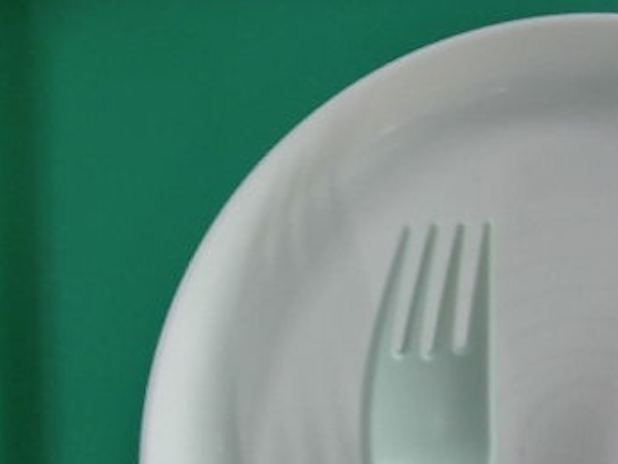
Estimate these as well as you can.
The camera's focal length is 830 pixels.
Operator: Depth estimate for the pale whitish fork at (430,425), please. (Unit: millimetres)
Robot: ~165 mm
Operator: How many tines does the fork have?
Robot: The fork has four tines.
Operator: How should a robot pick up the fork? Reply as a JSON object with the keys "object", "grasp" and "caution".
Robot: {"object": "fork", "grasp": "Move to bring the handle into view, then grip it gently across its narrow width.", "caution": "Avoid squeezing the thin tines or pressing down hard on the plate."}
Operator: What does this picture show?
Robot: It shows a close view of part of a white plate with a pale, whitish fork lying on it, against a green surface.
